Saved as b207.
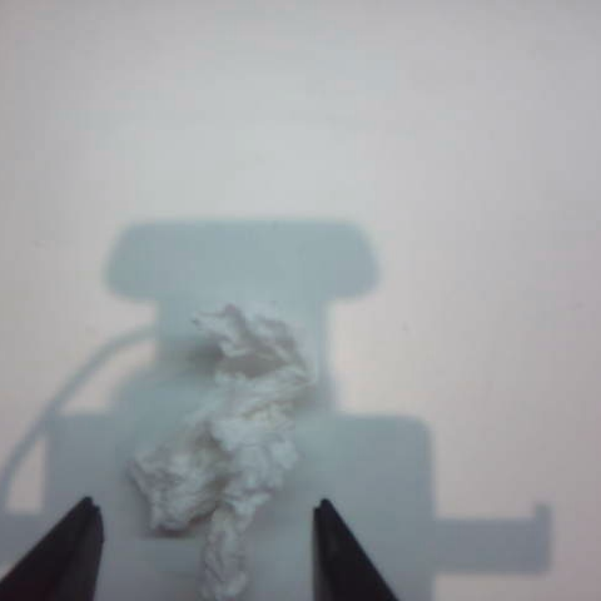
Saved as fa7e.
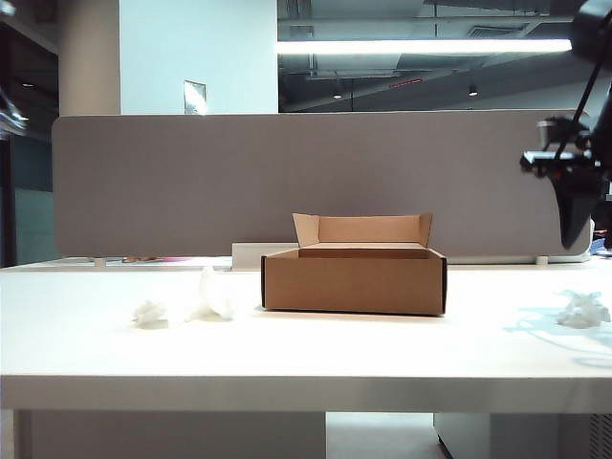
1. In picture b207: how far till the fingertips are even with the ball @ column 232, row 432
approx. 0.062 m
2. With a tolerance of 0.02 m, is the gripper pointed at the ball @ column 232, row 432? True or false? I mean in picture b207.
false
